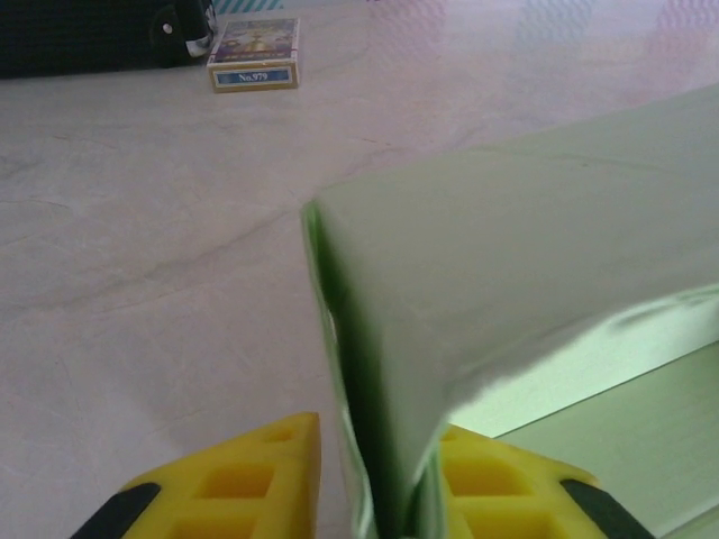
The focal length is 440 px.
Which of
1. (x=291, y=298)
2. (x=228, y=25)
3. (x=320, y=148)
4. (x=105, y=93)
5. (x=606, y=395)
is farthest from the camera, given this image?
(x=228, y=25)

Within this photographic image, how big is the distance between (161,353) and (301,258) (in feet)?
0.218

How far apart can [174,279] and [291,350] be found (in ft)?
0.209

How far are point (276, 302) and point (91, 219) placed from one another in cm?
11.2

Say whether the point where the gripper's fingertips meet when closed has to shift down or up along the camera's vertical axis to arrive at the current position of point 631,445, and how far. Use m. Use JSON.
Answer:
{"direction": "down", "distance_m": 0.019}

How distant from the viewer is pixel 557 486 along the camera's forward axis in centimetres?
6.1

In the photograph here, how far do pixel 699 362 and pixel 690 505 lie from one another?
0.181 feet

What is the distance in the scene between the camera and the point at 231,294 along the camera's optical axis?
17.7cm

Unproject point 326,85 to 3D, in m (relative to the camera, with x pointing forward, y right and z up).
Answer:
(0.304, -0.019, 0.128)

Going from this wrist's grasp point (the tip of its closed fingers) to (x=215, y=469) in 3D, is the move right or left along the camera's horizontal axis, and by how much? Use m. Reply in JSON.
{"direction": "left", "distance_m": 0.023}

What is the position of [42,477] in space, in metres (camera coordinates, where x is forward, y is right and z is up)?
(0.130, -0.093, -0.062)

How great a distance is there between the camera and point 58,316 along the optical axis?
173mm

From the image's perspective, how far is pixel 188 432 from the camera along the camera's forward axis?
5.44 inches

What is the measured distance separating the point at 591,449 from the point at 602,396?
2.1 cm

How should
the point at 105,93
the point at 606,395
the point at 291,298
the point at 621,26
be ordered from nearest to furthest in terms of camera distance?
the point at 606,395 < the point at 291,298 < the point at 105,93 < the point at 621,26

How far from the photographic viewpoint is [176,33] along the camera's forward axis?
1.015ft

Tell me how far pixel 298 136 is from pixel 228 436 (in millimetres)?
180

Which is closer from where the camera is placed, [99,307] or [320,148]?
[99,307]

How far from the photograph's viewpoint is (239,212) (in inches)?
8.38

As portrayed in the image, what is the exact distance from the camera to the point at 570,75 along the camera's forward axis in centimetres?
30.3

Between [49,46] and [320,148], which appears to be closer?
[320,148]

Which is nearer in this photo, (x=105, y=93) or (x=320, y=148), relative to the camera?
(x=320, y=148)

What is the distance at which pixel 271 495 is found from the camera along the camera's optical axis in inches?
2.38

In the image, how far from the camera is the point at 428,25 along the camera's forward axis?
1.248 ft

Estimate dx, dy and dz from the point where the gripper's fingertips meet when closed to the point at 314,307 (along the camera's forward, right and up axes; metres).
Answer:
(0.079, -0.016, 0.021)

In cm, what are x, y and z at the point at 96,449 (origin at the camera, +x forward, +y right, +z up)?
(13.6, -8.0, -5.6)

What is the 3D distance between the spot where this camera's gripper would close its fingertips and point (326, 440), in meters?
0.046
